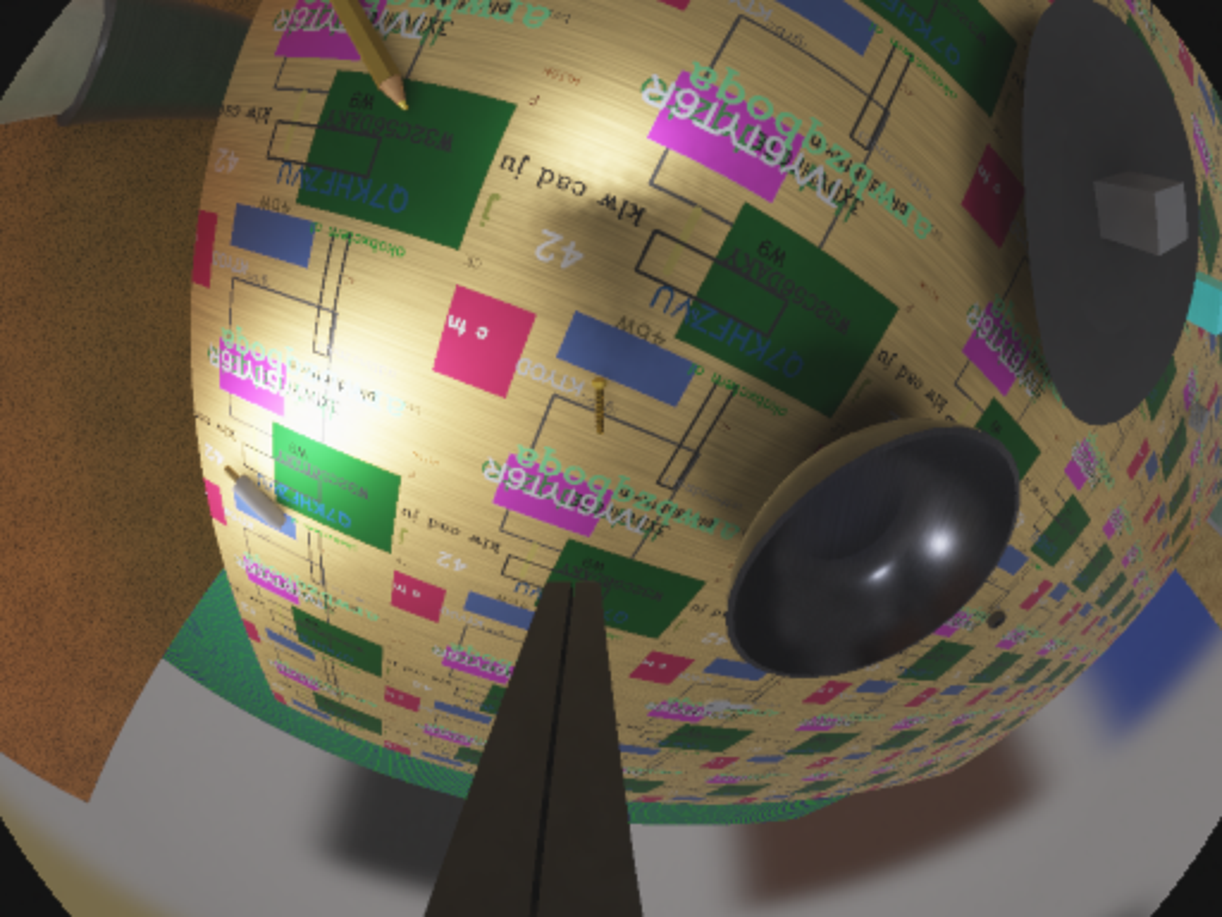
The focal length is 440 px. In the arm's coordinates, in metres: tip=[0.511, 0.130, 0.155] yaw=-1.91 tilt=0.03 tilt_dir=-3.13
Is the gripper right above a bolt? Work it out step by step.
Bolt: at (600, 402)
Where the gripper would land: (590, 427)
Error right in the image: about 0.004 m
Error up in the image: about 0.013 m
Image right, in the arm's axes = (cos(yaw), sin(yaw)) = (cos(-1.91), sin(-1.91)) = (-0.333, -0.943)
Image up, in the arm's axes = (-sin(yaw), cos(yaw)) = (0.943, -0.333)
Move = error right * image right + error up * image up = 0.004 * (-0.333, -0.943) + 0.013 * (0.943, -0.333) = (0.011, -0.008) m
Target = tip + move = (0.511, 0.130) + (0.011, -0.008) = (0.522, 0.122) m
Length of the move = sqrt(0.011^2 + (-0.008)^2) = 0.014 m
Lined up (within 0.02 m)? 0.014 < 0.02, so yes
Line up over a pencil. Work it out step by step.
Pencil: at (371, 48)
Where the gripper would land: (590, 427)
Error right in the image: about -0.070 m
Error up in the image: about 0.151 m
Image right, in the arm's axes = (cos(yaw), sin(yaw)) = (cos(-1.91), sin(-1.91)) = (-0.333, -0.943)
Image up, in the arm's axes = (-sin(yaw), cos(yaw)) = (0.943, -0.333)
Move = error right * image right + error up * image up = -0.070 * (-0.333, -0.943) + 0.151 * (0.943, -0.333) = (0.166, 0.016) m
Target = tip + move = (0.511, 0.130) + (0.166, 0.016) = (0.677, 0.146) m
Length of the move = sqrt(0.166^2 + 0.016^2) = 0.167 m
Lined up already (within 0.02 m)? 0.167 >= 0.02, so no
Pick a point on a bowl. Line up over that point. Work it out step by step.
Bowl: at (872, 548)
Where the gripper would land: (590, 427)
Error right in the image: about 0.144 m
Error up in the image: about -0.067 m
Image right, in the arm's axes = (cos(yaw), sin(yaw)) = (cos(-1.91), sin(-1.91)) = (-0.333, -0.943)
Image up, in the arm's axes = (-sin(yaw), cos(yaw)) = (0.943, -0.333)
Move = error right * image right + error up * image up = 0.144 * (-0.333, -0.943) + (-0.067) * (0.943, -0.333) = (-0.111, -0.113) m
Target = tip + move = (0.511, 0.130) + (-0.111, -0.113) = (0.400, 0.017) m
Length of the move = sqrt((-0.111)^2 + (-0.113)^2) = 0.158 m
Lined up already (within 0.02 m)? 0.158 >= 0.02, so no
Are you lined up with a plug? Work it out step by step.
Plug: at (256, 497)
Where the gripper would land: (590, 427)
Error right in the image: about -0.183 m
Error up in the image: about -0.033 m
Image right, in the arm's axes = (cos(yaw), sin(yaw)) = (cos(-1.91), sin(-1.91)) = (-0.333, -0.943)
Image up, in the arm's axes = (-sin(yaw), cos(yaw)) = (0.943, -0.333)
Move = error right * image right + error up * image up = -0.183 * (-0.333, -0.943) + (-0.033) * (0.943, -0.333) = (0.030, 0.184) m
Target = tip + move = (0.511, 0.130) + (0.030, 0.184) = (0.541, 0.314) m
Length of the move = sqrt(0.030^2 + 0.184^2) = 0.186 m
Lined up (within 0.02 m)? 0.186 >= 0.02, so no
